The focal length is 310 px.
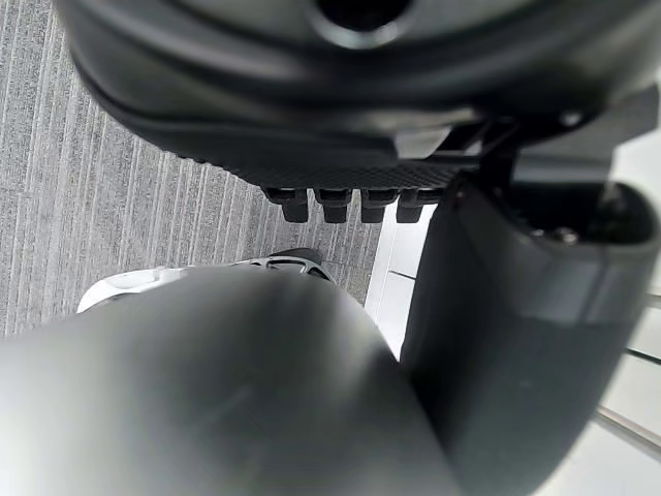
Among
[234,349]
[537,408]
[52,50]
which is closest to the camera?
[537,408]

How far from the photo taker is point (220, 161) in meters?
0.069

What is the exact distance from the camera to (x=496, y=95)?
45 millimetres

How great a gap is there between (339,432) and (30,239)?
28.29 inches

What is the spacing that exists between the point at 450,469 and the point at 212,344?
0.188 ft

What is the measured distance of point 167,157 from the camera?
1.752 ft

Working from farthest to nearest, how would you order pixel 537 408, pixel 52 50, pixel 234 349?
pixel 52 50 → pixel 234 349 → pixel 537 408

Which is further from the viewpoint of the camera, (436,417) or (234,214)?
(234,214)

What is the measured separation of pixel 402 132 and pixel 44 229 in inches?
27.89

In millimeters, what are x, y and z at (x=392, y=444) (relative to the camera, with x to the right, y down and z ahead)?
(10, 36, 61)

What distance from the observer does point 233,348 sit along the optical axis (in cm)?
7.2

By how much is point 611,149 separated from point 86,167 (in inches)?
27.04

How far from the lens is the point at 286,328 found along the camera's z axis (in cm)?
8.3

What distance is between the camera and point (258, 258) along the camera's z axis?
1.933ft

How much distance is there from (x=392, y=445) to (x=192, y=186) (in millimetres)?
590

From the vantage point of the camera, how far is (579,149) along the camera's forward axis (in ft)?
0.159

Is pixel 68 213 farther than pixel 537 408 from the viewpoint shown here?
Yes

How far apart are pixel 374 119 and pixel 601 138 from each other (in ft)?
0.116

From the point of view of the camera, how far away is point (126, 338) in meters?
0.069

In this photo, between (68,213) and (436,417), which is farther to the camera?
(68,213)

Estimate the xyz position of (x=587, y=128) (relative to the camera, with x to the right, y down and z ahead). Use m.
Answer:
(0.037, -0.021, 0.047)

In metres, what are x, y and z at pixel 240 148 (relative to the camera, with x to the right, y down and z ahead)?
(-0.021, -0.023, 0.061)

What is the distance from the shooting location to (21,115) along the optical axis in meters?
0.490
